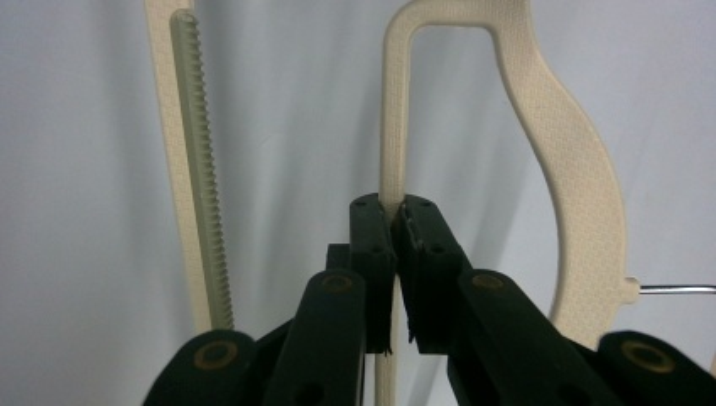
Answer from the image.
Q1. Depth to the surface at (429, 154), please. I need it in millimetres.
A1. About 164 millimetres.

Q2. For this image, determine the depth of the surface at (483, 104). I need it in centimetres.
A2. About 17.0 centimetres.

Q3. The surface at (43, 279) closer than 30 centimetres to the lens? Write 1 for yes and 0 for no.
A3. 1

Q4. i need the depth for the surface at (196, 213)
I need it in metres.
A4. About 0.102 metres.

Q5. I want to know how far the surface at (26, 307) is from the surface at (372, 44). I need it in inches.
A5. About 6.0 inches.

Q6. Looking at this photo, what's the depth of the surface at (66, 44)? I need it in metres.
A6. About 0.112 metres.

